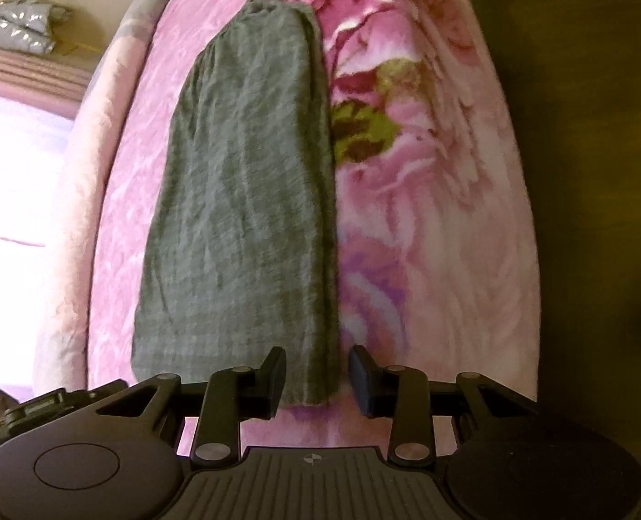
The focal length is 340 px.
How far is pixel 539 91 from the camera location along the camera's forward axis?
57.7 cm

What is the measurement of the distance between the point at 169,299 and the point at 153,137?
33.7 centimetres

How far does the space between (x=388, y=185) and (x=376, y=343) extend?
78 mm

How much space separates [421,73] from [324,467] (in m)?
0.205

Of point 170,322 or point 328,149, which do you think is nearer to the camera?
point 328,149

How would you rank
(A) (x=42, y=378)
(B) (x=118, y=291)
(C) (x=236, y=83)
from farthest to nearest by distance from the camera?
1. (A) (x=42, y=378)
2. (B) (x=118, y=291)
3. (C) (x=236, y=83)

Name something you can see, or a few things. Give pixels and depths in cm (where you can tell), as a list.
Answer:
- rolled duvet (86, 177): 66.0 cm
- dark wooden floor (594, 150)

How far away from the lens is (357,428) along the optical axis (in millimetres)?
150

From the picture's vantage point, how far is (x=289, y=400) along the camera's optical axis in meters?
0.171

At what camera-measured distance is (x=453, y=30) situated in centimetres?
27.0

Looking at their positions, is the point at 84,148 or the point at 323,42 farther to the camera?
the point at 84,148

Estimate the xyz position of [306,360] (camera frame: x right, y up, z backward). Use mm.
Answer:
(-7, -50, -164)

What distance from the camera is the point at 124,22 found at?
2.553 feet

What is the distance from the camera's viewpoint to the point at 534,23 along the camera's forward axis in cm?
58.0

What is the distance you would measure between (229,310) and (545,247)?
0.594m

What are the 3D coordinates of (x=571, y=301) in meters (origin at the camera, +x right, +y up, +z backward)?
(0.466, -0.073, -0.498)

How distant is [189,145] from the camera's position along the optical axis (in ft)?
1.047

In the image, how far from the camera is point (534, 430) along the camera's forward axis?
0.182ft
